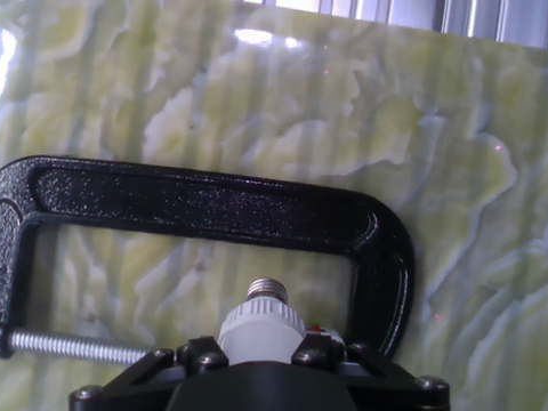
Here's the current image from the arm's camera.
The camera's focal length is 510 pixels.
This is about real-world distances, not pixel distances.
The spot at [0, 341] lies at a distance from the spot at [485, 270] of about 32.5 centimetres.
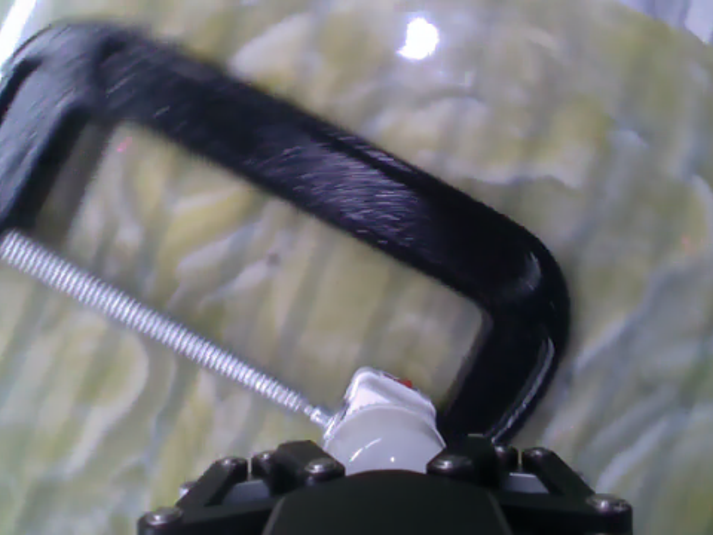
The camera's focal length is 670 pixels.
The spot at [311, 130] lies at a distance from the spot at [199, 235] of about 7.6 centimetres.
